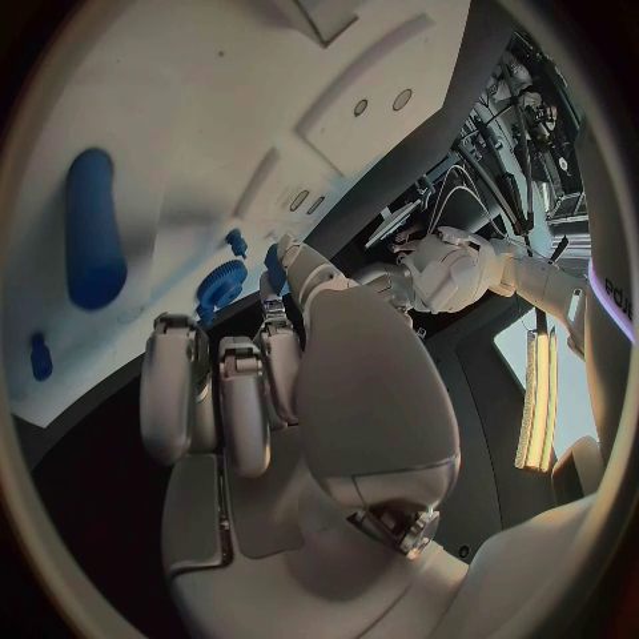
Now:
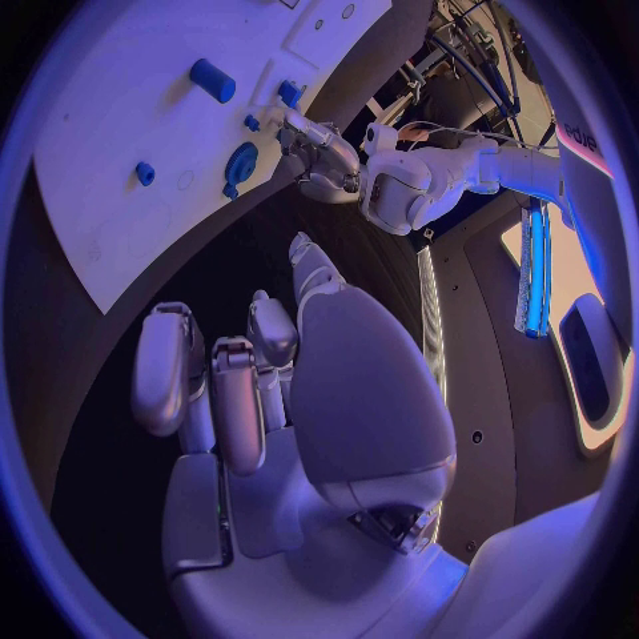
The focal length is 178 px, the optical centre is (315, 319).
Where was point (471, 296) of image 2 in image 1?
[462, 401]
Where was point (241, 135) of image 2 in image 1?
[223, 251]
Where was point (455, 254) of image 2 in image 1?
[447, 357]
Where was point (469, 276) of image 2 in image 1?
[460, 380]
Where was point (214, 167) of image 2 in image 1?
[180, 290]
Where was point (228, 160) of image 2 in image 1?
[202, 280]
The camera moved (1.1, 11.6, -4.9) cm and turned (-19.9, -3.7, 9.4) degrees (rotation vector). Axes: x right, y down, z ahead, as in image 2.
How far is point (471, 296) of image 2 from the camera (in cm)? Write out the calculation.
Match in image 1: (462, 401)
Lens distortion: too large to triangulate
Estimated depth ≈ 144.1 cm
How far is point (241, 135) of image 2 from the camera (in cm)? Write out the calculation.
Match in image 1: (223, 251)
Lens distortion: too large to triangulate
Estimated depth ≈ 18.2 cm
